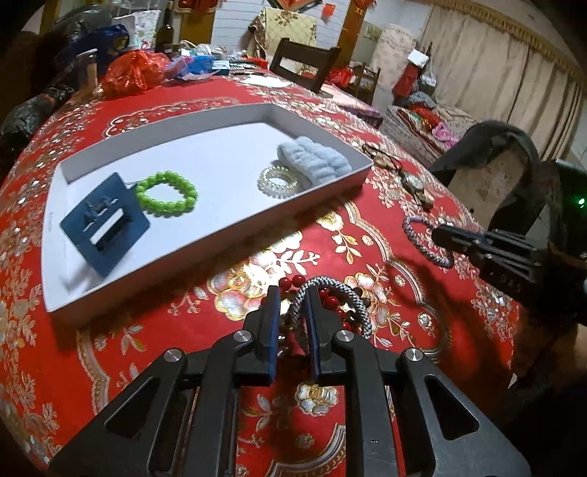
farther target (point (437, 141), point (305, 197)) - Point (437, 141).
farther target (point (449, 335), point (226, 102)) - Point (226, 102).
farther target (point (332, 167), point (482, 202)) - Point (482, 202).
point (342, 116) depth estimate - 46.3 centimetres.
line length point (305, 197) to point (226, 102) - 35.0 centimetres.
